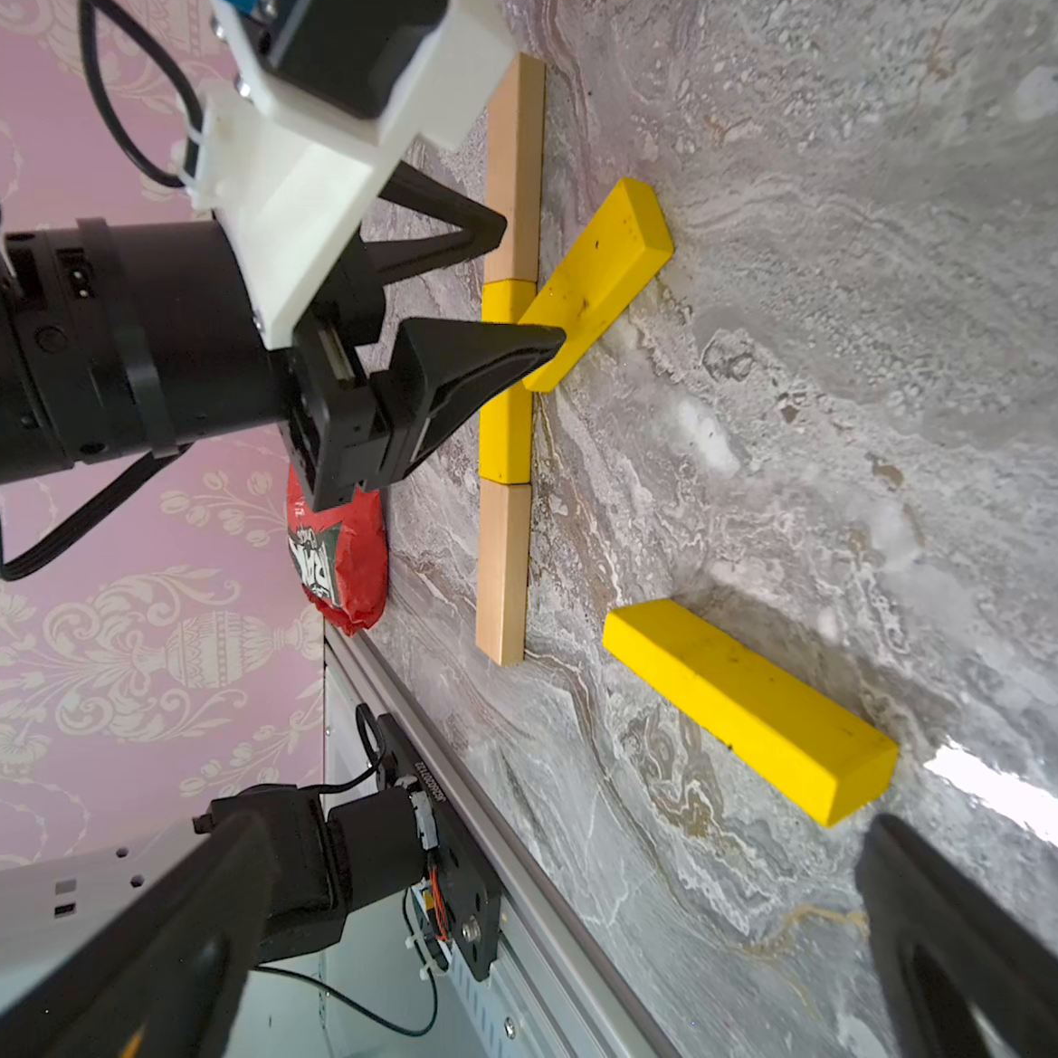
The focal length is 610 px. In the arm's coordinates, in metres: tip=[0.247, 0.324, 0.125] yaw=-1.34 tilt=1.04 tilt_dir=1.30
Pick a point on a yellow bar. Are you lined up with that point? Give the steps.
Yellow bar: at (624, 249)
Where the gripper would land if it went straight down: (921, 706)
Error right in the picture ≈ -0.093 m
Error up in the picture ≈ 0.131 m
Picture right, in the arm's axes = (cos(yaw), sin(yaw)) = (cos(-1.34), sin(-1.34)) = (0.229, -0.973)
Picture up, in the arm's axes = (-sin(yaw), cos(yaw)) = (0.973, 0.229)
Move = error right · picture right + error up · picture up = -0.093 · (0.229, -0.973) + 0.131 · (0.973, 0.229) = (0.106, 0.120) m
New position = tip + move = (0.247, 0.324) + (0.106, 0.120) = (0.353, 0.444) m
Length of the move = √(0.106² + 0.120²) = 0.160 m
Lined up (within 0.02 m)? 0.160 ≥ 0.02, so no
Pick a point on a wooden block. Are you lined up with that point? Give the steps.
Wooden block: at (787, 731)
Where the gripper would land if it went straight down: (921, 706)
Error right in the picture ≈ -0.021 m
Error up in the picture ≈ -0.008 m
Picture right, in the arm's axes = (cos(yaw), sin(yaw)) = (cos(-1.34), sin(-1.34)) = (0.229, -0.973)
Picture up, in the arm's axes = (-sin(yaw), cos(yaw)) = (0.973, 0.229)
Move = error right · picture right + error up · picture up = -0.021 · (0.229, -0.973) + (-0.008) · (0.973, 0.229) = (-0.013, 0.019) m
New position = tip + move = (0.247, 0.324) + (-0.013, 0.019) = (0.234, 0.343) m
Length of the move = √((-0.013)² + 0.019²) = 0.023 m
Lined up (within 0.02 m)? 0.023 ≥ 0.02, so no
